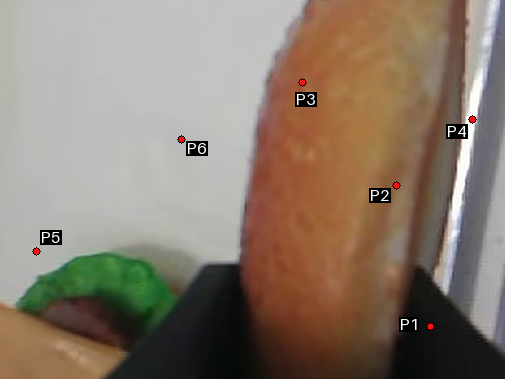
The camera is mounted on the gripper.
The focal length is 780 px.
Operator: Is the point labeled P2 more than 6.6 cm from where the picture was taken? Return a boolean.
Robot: True
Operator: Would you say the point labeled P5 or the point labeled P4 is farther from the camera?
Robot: The point labeled P5
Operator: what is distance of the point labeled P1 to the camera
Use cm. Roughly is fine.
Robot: 10 cm
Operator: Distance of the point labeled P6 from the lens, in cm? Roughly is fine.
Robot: 36 cm
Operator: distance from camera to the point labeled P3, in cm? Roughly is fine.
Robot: 10 cm
